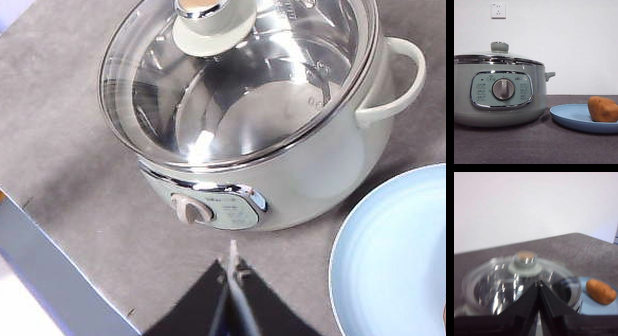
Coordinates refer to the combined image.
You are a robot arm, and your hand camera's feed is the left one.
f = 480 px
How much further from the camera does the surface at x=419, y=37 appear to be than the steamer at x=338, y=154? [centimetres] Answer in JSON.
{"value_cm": 13.6}
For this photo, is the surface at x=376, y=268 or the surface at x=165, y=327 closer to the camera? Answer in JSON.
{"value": "surface at x=165, y=327"}
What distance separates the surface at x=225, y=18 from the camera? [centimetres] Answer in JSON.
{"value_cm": 35.0}
